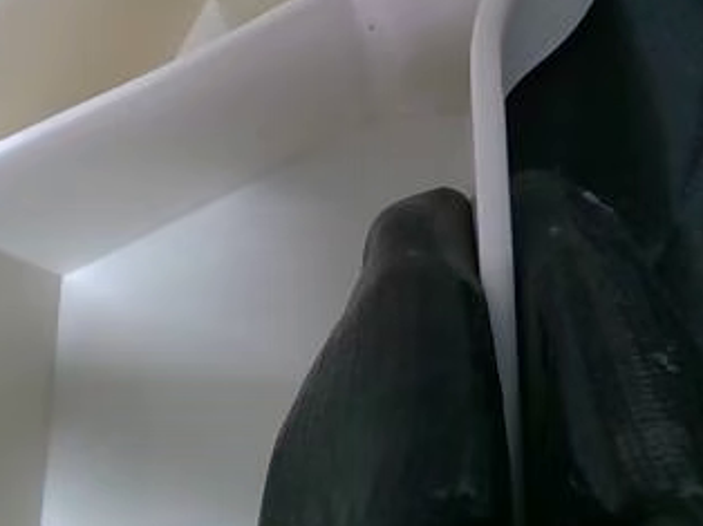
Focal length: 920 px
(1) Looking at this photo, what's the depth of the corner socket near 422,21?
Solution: roughly 10.2 cm
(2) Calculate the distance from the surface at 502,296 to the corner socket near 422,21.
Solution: roughly 4.2 cm
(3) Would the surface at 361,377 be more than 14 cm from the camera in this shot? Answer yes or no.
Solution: no
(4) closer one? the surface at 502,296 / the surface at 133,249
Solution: the surface at 502,296
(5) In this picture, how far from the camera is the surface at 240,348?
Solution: roughly 13.0 cm
